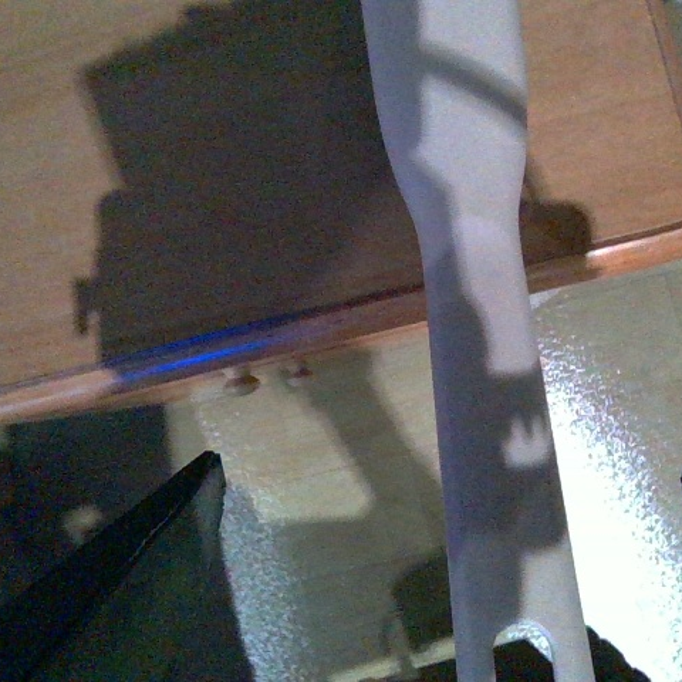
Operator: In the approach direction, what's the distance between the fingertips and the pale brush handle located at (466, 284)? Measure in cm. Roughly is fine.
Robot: 5 cm
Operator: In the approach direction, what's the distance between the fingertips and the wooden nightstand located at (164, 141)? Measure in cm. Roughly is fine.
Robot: 14 cm
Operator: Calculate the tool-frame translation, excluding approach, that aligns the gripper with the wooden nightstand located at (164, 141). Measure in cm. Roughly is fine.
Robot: left 9 cm / up 3 cm
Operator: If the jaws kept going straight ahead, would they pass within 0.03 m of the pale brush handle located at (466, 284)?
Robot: yes
